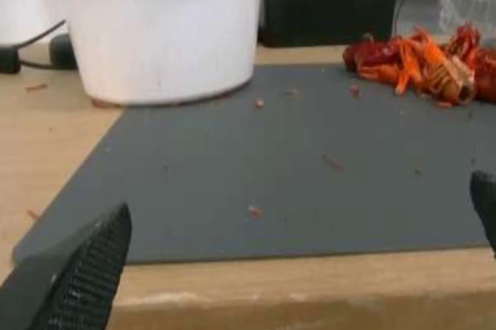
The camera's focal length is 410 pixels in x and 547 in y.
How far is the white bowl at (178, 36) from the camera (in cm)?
41.4
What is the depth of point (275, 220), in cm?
23.4
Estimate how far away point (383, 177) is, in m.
0.27
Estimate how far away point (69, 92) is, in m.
0.48
